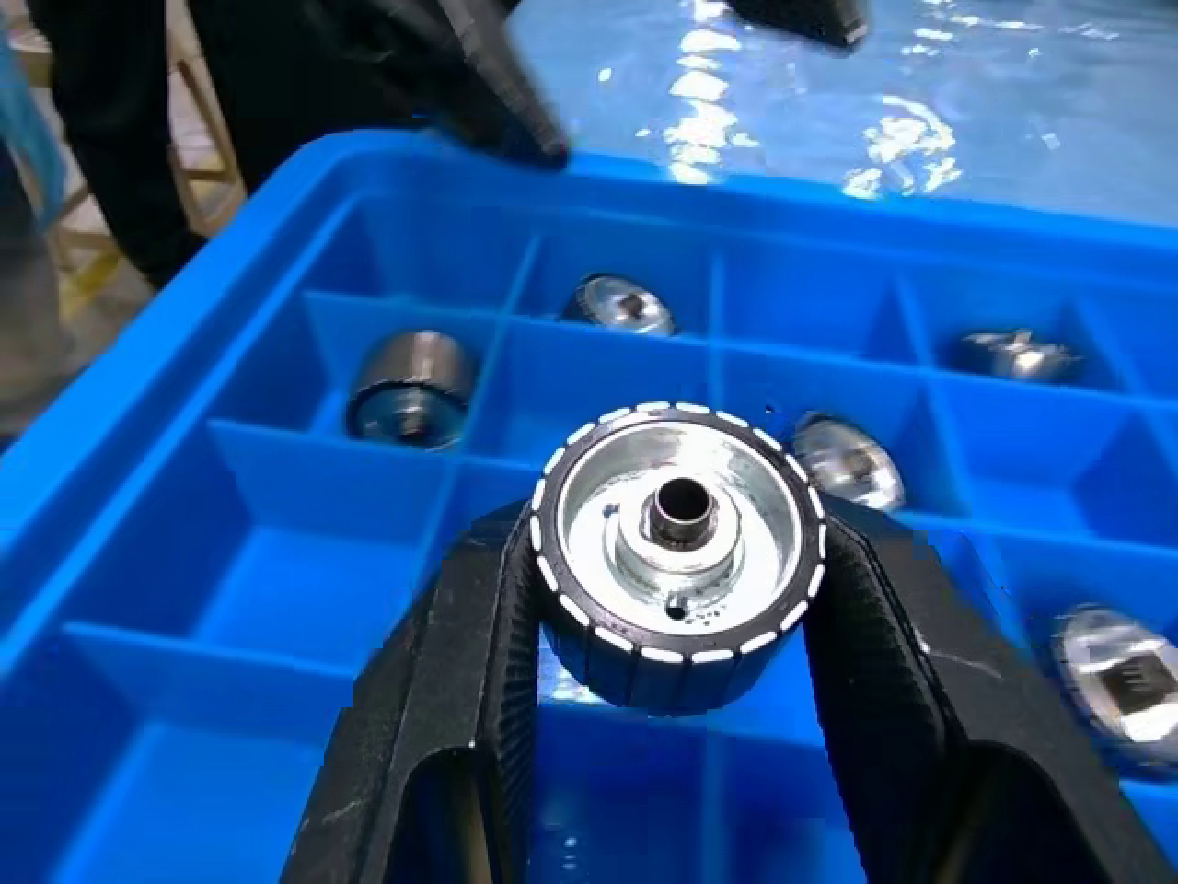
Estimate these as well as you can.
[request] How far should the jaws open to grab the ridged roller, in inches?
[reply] 1.2
